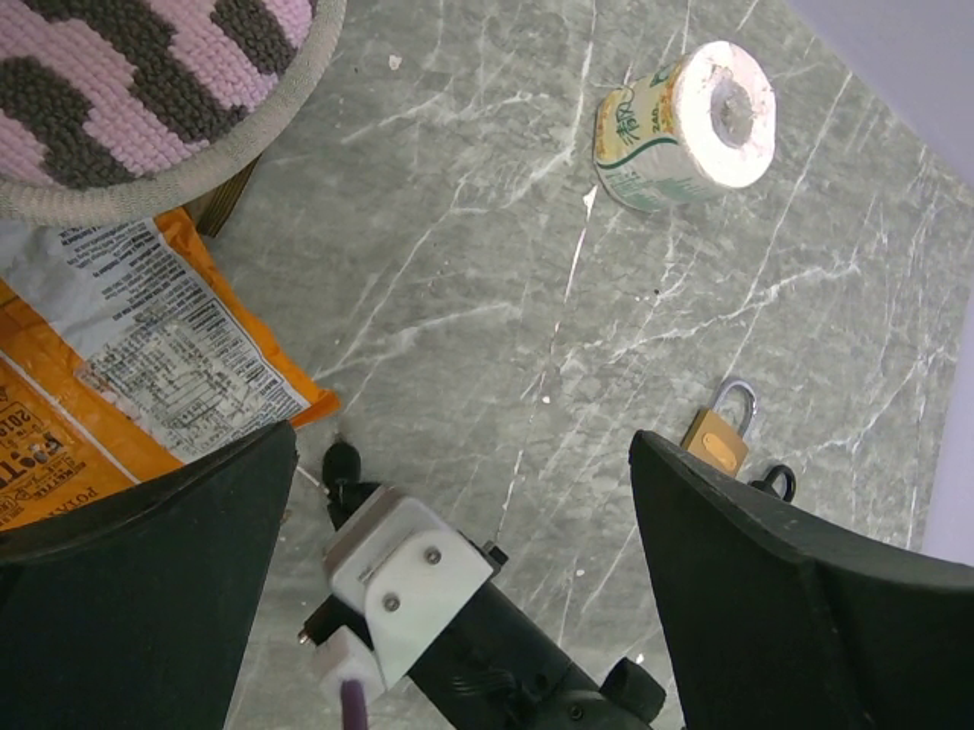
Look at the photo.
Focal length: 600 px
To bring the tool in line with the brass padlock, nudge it right.
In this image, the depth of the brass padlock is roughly 0.519 m.
